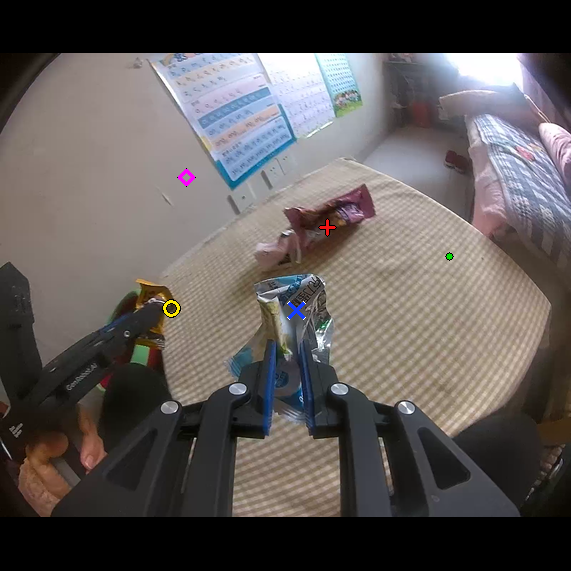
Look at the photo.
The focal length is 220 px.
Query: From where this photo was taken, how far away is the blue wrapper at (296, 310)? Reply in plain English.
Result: The camera depth at the blue wrapper at (296, 310) is 127 mm.
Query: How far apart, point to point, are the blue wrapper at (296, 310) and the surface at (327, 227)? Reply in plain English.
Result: As the crow flies, the blue wrapper at (296, 310) to the surface at (327, 227) is 205 mm.
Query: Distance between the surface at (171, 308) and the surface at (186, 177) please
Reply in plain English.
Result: Measured in 3D, the distance from the surface at (171, 308) to the surface at (186, 177) is 567 mm.
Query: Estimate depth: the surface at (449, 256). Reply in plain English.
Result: The estimated depth of the surface at (449, 256) from the camera is 241 mm.
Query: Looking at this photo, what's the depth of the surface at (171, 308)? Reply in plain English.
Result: The picture puts the surface at (171, 308) at a depth of 174 mm.
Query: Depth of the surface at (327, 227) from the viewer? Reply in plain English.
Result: In camera coordinates, the surface at (327, 227) has a depth of 296 mm.
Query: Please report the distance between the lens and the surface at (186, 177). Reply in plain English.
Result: The camera sees the surface at (186, 177) at a depth of 554 mm.
